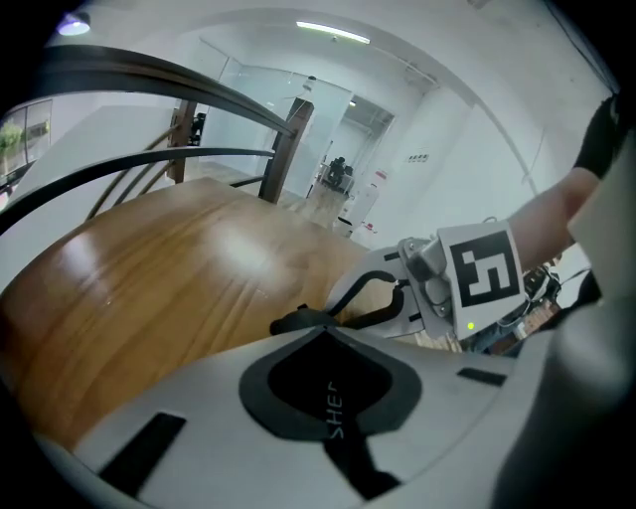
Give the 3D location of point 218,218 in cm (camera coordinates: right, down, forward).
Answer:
(-19.4, -6.8, 25.0)

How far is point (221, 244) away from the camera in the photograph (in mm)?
208

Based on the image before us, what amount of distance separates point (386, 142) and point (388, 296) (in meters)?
3.013

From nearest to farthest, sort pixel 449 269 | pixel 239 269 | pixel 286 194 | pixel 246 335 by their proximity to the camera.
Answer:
pixel 449 269 < pixel 246 335 < pixel 239 269 < pixel 286 194

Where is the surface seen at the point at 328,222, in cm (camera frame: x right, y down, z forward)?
(15.0, -57.7, 267.0)

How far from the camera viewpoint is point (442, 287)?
0.124 m

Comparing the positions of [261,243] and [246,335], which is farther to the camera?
[261,243]

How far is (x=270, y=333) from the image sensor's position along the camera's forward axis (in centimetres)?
14.2

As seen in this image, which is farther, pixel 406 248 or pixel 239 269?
pixel 239 269

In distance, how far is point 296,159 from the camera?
2.924 meters

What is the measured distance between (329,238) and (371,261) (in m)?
0.211

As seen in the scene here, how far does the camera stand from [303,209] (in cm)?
271.7

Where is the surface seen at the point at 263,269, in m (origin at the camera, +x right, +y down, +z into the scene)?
(-0.081, 0.023, 0.209)

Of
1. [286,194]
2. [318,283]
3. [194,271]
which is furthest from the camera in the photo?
[286,194]

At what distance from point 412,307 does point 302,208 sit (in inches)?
109.02

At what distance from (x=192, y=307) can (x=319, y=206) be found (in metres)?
3.234

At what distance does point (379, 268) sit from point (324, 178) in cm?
554.9

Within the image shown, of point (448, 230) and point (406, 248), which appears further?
point (406, 248)

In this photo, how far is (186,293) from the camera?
131 millimetres

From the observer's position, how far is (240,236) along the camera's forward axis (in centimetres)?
24.2

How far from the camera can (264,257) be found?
8.94 inches

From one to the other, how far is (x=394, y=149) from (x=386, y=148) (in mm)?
151

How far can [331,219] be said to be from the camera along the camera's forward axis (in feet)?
9.291
